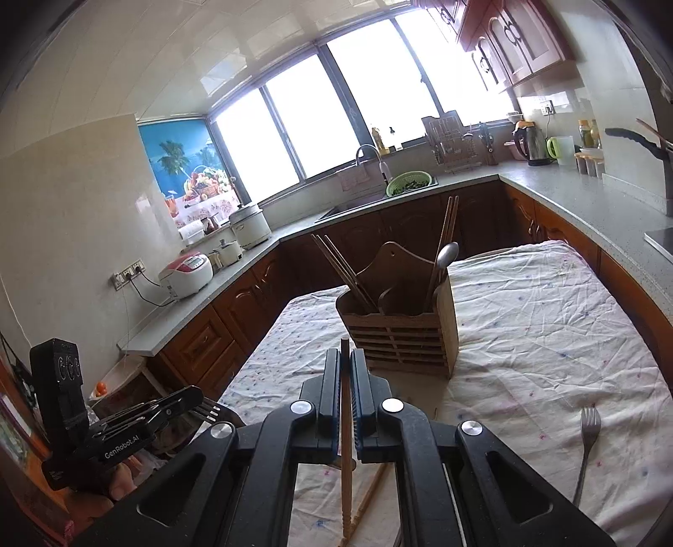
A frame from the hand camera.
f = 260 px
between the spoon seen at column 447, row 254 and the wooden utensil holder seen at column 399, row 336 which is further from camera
The wooden utensil holder.
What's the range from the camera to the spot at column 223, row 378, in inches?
44.6 in.
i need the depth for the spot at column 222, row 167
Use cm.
221.3 cm.
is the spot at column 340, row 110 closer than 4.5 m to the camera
Yes.
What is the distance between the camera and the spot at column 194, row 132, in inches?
73.7 in.
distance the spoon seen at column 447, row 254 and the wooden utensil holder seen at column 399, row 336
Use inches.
4.9 in.
